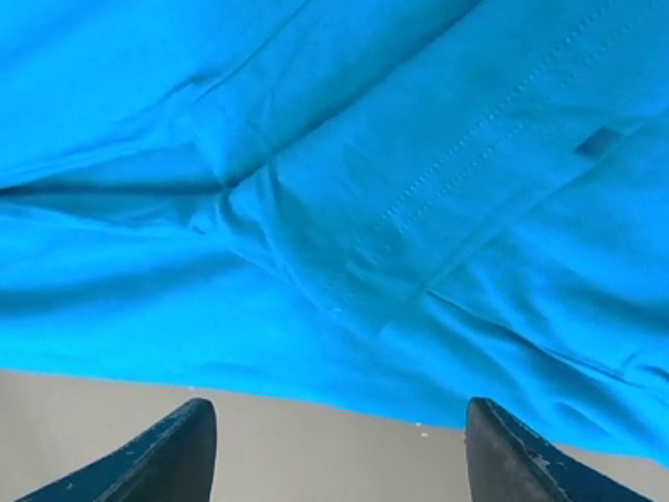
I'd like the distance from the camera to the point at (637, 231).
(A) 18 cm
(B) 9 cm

A

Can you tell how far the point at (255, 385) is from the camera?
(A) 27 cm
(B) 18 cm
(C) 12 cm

A

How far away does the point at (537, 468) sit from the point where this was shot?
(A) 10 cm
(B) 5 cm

A

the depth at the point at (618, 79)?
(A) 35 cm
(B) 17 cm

B

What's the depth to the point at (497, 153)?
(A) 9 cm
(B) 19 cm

B

